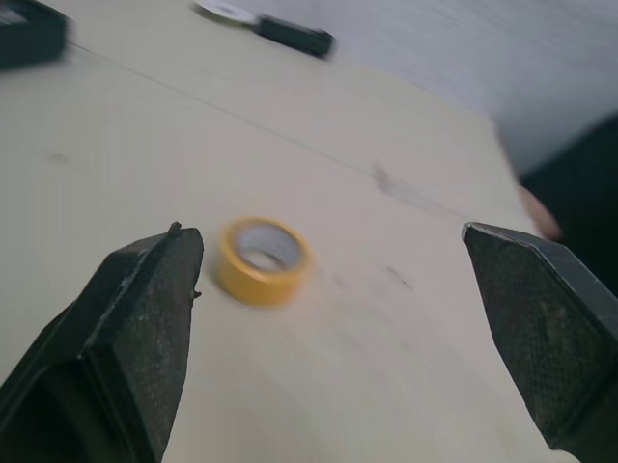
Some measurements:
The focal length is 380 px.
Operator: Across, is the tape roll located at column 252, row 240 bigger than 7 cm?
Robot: no
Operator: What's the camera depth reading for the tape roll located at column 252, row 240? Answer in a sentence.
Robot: From the viewpoint of this photo, the tape roll located at column 252, row 240 is 22.2 cm away.
